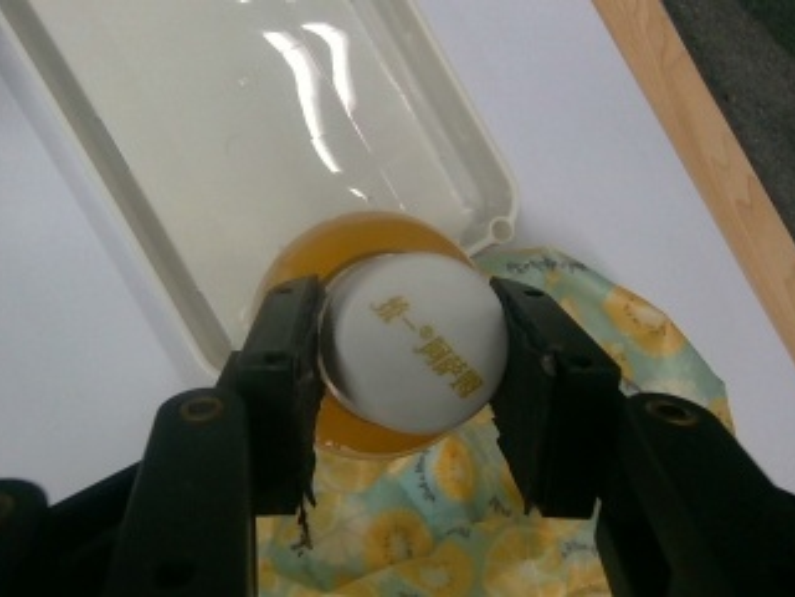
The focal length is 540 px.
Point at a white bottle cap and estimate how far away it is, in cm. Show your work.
Position in the image: (413, 332)
Edge pixels: (321, 344), (505, 344)
Size in pixels = 505 - 321 = 184 px
Real size ≈ 3.2 cm
Depth = focal length × real size / size in pixels = 540 × 3.2 / 184 = 9.4 cm
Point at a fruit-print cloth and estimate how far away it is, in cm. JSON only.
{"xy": [421, 528], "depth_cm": 33.0}
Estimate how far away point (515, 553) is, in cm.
27.1
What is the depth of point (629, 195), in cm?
37.5
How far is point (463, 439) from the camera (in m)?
0.330
